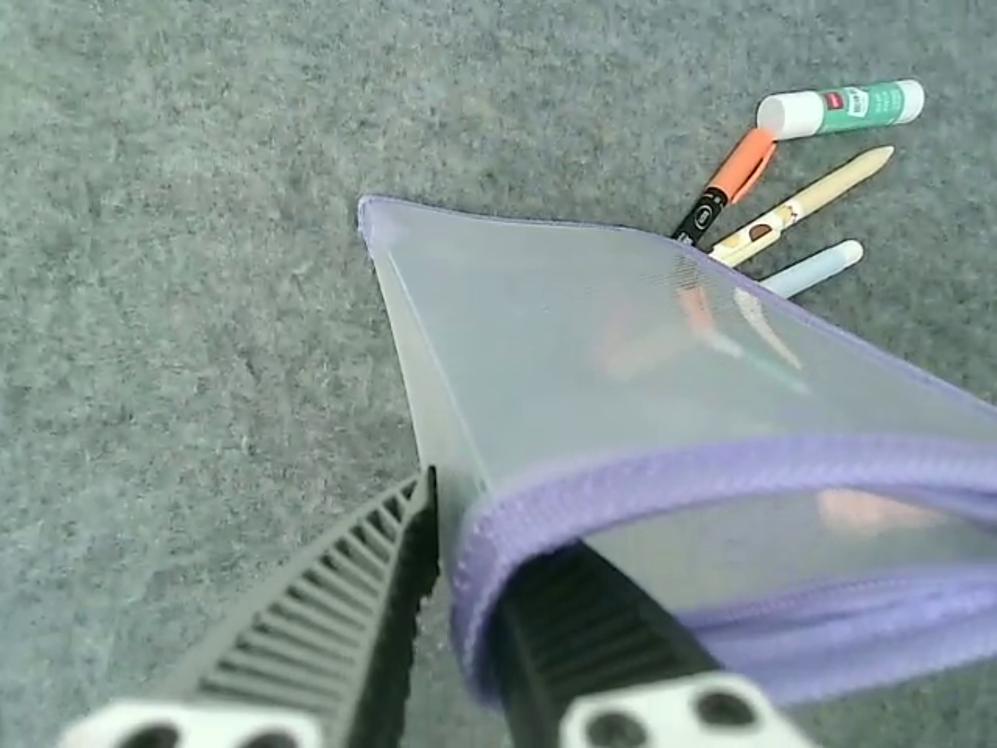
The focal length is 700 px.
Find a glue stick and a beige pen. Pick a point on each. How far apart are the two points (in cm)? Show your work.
Glue stick: at (852, 108), depth ≈ 32.3 cm
Beige pen: at (764, 232), depth ≈ 31.3 cm
Gap across the image ≈ 7.4 cm
Depth gap = 32.3 - 31.3 = 1.0 cm
Distance = sqrt(gap across the image^2 + depth gap^2) = sqrt(7.4^2 + 1.0^2) = 7.5 cm
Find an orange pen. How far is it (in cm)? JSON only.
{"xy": [750, 159], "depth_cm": 31.7}
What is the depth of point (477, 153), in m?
0.29
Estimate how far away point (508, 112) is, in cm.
30.0
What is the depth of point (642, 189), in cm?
31.2
